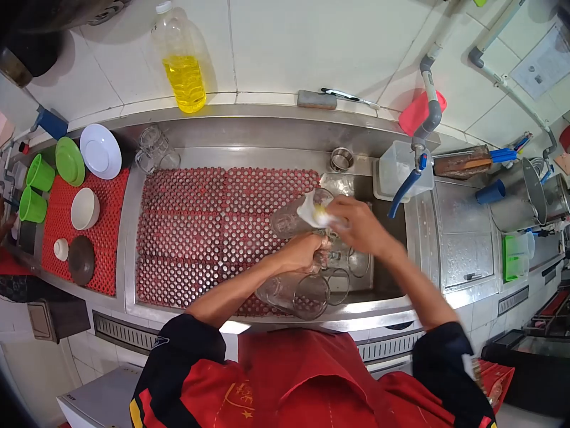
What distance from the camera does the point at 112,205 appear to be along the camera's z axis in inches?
23.19

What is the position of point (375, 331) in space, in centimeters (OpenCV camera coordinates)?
(60.4, 80.3, 124.9)

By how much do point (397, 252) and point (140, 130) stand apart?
724 millimetres

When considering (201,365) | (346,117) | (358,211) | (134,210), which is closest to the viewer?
(201,365)

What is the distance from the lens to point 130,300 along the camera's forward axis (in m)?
0.521

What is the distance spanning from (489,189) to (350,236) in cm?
74.9

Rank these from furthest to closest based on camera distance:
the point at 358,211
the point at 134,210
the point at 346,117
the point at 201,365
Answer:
1. the point at 134,210
2. the point at 346,117
3. the point at 358,211
4. the point at 201,365

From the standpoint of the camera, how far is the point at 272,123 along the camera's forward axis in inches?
21.87

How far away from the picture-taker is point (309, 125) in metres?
0.555

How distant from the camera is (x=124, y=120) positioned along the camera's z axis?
497 millimetres

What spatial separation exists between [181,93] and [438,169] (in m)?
0.864

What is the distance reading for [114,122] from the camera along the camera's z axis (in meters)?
0.491

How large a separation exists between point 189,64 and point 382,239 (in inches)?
21.00

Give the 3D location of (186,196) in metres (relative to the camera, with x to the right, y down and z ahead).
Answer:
(-0.300, -0.054, 0.622)

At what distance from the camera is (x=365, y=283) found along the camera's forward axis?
0.813 meters

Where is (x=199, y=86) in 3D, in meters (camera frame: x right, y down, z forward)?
(-0.208, -0.299, 0.428)

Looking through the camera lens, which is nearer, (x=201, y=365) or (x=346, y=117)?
(x=201, y=365)

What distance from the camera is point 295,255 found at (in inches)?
16.52

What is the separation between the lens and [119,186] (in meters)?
0.604

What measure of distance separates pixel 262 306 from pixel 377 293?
515 millimetres

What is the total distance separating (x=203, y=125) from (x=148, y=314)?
0.585 meters

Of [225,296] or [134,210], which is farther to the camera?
[134,210]

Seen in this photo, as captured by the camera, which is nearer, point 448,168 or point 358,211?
point 358,211
